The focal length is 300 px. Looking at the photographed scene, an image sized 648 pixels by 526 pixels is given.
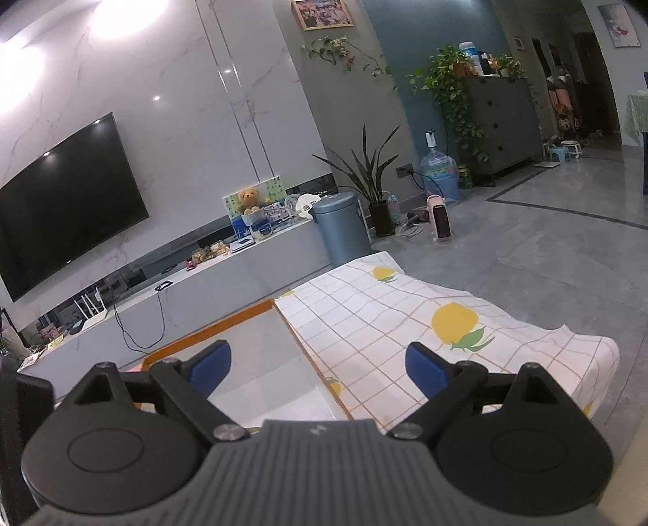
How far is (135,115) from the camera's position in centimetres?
134.2

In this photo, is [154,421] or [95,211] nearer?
[154,421]

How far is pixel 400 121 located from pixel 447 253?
1.172 meters

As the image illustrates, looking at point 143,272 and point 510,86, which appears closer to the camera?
point 143,272

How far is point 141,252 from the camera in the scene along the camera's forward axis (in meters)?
1.575

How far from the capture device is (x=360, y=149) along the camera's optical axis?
194.4cm

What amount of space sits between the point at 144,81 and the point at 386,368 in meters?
1.919

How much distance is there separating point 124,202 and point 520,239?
210.7cm

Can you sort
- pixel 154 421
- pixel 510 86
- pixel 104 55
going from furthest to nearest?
pixel 510 86, pixel 104 55, pixel 154 421

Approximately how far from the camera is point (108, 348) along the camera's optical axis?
1366 mm

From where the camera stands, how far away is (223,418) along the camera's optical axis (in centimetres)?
6.2

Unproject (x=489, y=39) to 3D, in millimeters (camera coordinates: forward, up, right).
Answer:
(2116, 2483, 1802)

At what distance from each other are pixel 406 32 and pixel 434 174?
125.4cm

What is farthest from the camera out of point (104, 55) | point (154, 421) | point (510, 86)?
point (510, 86)

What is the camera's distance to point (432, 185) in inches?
81.41

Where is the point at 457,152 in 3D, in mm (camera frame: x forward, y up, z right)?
(2231, 1014, 1165)

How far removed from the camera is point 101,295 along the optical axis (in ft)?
4.858

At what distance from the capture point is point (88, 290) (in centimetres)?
146.7

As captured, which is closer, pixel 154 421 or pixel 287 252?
pixel 154 421

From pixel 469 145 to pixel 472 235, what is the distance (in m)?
1.074

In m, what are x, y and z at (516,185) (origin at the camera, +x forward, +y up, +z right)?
(2.015, 0.709, 1.593)

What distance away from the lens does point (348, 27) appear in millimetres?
1672

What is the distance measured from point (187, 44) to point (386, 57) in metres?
1.411
